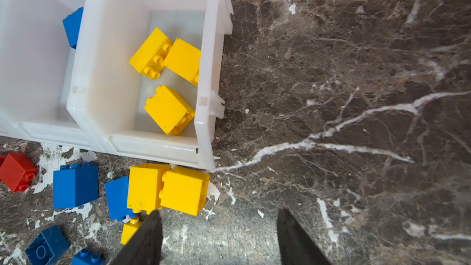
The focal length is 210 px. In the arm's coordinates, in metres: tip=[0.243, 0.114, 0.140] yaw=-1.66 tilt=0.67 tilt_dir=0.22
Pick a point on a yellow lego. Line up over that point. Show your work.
Yellow lego: at (171, 113)
Where the gripper would land: (245, 174)
Error right in the picture ≈ -0.070 m
Error up in the picture ≈ 0.059 m
Picture right, in the arm's axes = (cos(yaw), sin(yaw)) = (cos(-1.66), sin(-1.66)) = (-0.089, -0.996)
Picture up, in the arm's axes = (-sin(yaw), cos(yaw)) = (0.996, -0.089)
Move = error right · picture right + error up · picture up = -0.070 · (-0.089, -0.996) + 0.059 · (0.996, -0.089) = (0.065, 0.064) m
Target = tip + move = (0.243, 0.114) + (0.065, 0.064) = (0.308, 0.178) m
Length of the move = √(0.065² + 0.064²) = 0.091 m
Lined up before moving (within 0.02 m)? 0.091 ≥ 0.02, so no
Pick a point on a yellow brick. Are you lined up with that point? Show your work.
Yellow brick: at (184, 56)
Where the gripper would land: (245, 174)
Error right in the picture ≈ -0.056 m
Error up in the picture ≈ 0.114 m
Picture right, in the arm's axes = (cos(yaw), sin(yaw)) = (cos(-1.66), sin(-1.66)) = (-0.089, -0.996)
Picture up, in the arm's axes = (-sin(yaw), cos(yaw)) = (0.996, -0.089)
Move = error right · picture right + error up · picture up = -0.056 · (-0.089, -0.996) + 0.114 · (0.996, -0.089) = (0.119, 0.046) m
Target = tip + move = (0.243, 0.114) + (0.119, 0.046) = (0.362, 0.160) m
Length of the move = √(0.119² + 0.046²) = 0.128 m
Lined up (within 0.02 m)? 0.128 ≥ 0.02, so no
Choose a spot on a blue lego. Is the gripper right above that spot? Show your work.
Blue lego: at (49, 245)
Where the gripper would land: (245, 174)
Error right in the picture ≈ -0.223 m
Error up in the picture ≈ -0.076 m
Picture right, in the arm's axes = (cos(yaw), sin(yaw)) = (cos(-1.66), sin(-1.66)) = (-0.089, -0.996)
Picture up, in the arm's axes = (-sin(yaw), cos(yaw)) = (0.996, -0.089)
Move = error right · picture right + error up · picture up = -0.223 · (-0.089, -0.996) + (-0.076) · (0.996, -0.089) = (-0.056, 0.229) m
Target = tip + move = (0.243, 0.114) + (-0.056, 0.229) = (0.187, 0.343) m
Length of the move = √((-0.056)² + 0.229²) = 0.236 m
Lined up (within 0.02 m)? 0.236 ≥ 0.02, so no
